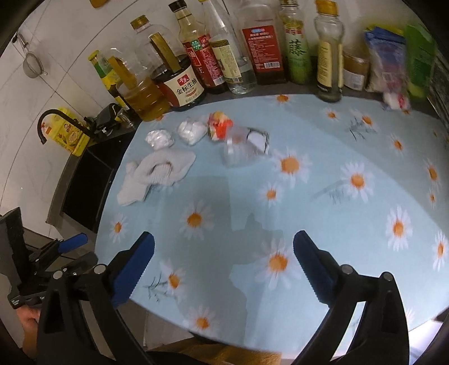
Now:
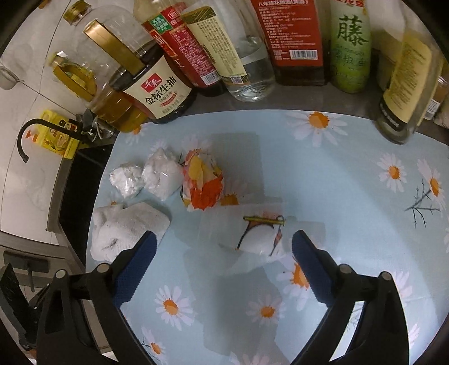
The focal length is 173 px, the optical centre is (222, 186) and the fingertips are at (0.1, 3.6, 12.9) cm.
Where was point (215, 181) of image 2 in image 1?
[229, 120]
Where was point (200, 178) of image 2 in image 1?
[222, 117]
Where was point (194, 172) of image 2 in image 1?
[217, 117]
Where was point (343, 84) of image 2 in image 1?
[296, 79]
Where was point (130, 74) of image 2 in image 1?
[170, 72]
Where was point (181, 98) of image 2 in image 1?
[198, 93]
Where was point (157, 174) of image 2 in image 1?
[190, 125]
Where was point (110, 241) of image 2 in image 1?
[151, 168]
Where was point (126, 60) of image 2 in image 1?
[171, 62]
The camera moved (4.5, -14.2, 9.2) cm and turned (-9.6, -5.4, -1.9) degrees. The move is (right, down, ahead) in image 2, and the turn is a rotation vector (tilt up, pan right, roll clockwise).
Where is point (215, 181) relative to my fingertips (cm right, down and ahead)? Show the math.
Same point in image 1: (229, 120)
Lens distortion: small
Corrected for the turn = (229, 120) rotated by (9.6, 5.4, 1.9) degrees = (250, 84)
Parallax in y = 84 - 181 = -97 px
Pixels from centre = 84 - 186 = -102 px
Depth = (focal length * move down - pixels from centre * move ahead) / parallax = (173 * (-14.2) - (-102) * 9.2) / (-97) = (-2456.6 - (-938.4)) / (-97) = -1518.2 / (-97) = 15.7 cm
Right of the camera = (x - centre x) * depth / focal length = (215 - 222) * 15.7 / 173 = -0.6 cm
Down from the camera = (y - centre y) * depth / focal length = (181 - 186) * 15.7 / 173 = -0.5 cm
Offset = (right, down, depth) - fingertips = (-0.6, -0.5, 15.7) - (0.1, 3.6, 12.9) = (-0.7, -4.1, 2.8) cm
Is that point where the fingertips would close? no
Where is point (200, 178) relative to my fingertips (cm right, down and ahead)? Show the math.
Same point in image 1: (222, 117)
Lens distortion: too large to triangulate
Depth ≈ 14.4 cm
Right of the camera = (x - centre x) * depth / focal length = (200 - 222) * 14.4 / 173 = -1.8 cm
Down from the camera = (y - centre y) * depth / focal length = (178 - 186) * 14.4 / 173 = -0.7 cm
Offset = (right, down, depth) - fingertips = (-1.8, -0.7, 14.4) - (0.1, 3.6, 12.9) = (-1.9, -4.3, 1.5) cm
Is that point where the fingertips would close? no
